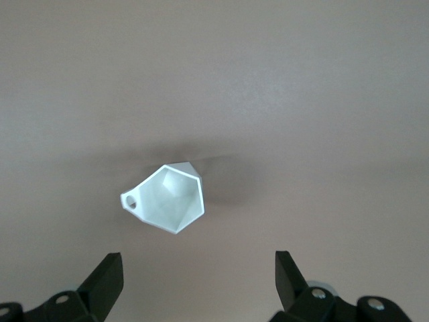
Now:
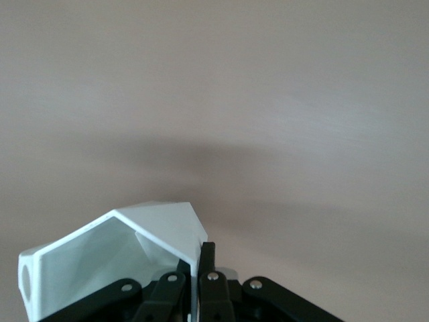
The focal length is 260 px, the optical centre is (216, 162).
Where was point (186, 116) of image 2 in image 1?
[80, 113]
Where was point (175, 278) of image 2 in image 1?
on the gripper
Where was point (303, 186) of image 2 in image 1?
[180, 141]
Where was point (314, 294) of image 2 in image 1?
[212, 213]
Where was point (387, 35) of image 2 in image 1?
[201, 21]
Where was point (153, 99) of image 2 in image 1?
[51, 107]
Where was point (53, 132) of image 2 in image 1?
out of view
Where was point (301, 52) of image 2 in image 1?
[148, 45]
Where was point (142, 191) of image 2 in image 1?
[66, 180]
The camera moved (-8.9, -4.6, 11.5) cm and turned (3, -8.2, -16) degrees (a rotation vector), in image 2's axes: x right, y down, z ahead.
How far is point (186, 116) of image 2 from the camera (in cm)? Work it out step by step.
Same point in image 1: (80, 113)
Lens distortion: small
Corrected for the turn = (80, 113) rotated by (-3, 8.2, 16) degrees = (140, 101)
Shift in x = 140 − 186 = -46 px
Pixels from centre = 140 − 216 = -76 px
Depth = (focal length × move right − pixels from centre × move ahead) / shift = (260 × (-8.9) − (-76) × 11.5) / (-46) = (-2314 − (-874)) / (-46) = -1440 / (-46) = 31.3 cm
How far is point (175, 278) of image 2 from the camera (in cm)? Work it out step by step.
Same point in image 1: it moves with the camera, so can't triangulate
Estimated depth ≈ 11.7 cm
